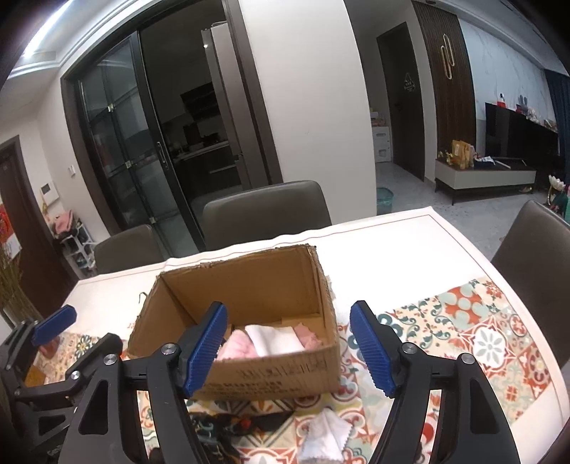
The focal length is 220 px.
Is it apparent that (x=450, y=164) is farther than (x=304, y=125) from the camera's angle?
Yes

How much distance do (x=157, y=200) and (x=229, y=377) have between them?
1.677 meters

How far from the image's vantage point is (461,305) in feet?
0.953

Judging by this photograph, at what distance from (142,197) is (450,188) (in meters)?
2.881

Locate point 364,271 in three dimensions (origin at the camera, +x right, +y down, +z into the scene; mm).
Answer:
(153, 51, 422)

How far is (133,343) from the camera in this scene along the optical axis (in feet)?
0.631

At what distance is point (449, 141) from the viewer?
1.733 metres

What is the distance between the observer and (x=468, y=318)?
266 mm

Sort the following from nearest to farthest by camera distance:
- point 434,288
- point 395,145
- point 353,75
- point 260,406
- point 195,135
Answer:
1. point 260,406
2. point 434,288
3. point 353,75
4. point 395,145
5. point 195,135

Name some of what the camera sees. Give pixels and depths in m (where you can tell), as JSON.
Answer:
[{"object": "open cardboard box", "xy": [249, 282], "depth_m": 0.305}, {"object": "folded white cloth", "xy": [274, 339], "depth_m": 0.283}, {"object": "dark patterned cloth", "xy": [228, 425], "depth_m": 0.203}, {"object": "small white cloth", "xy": [326, 435]}]

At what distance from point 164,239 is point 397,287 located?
1810 millimetres

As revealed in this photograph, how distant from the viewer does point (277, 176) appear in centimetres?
129.9

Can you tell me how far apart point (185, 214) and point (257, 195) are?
1130mm

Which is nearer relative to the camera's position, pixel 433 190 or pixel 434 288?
pixel 434 288

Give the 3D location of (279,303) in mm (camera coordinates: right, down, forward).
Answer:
(-15, 90, 335)

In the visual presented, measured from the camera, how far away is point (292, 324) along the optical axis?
0.341 m

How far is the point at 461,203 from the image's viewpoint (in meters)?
1.792

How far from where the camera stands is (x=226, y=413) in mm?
239
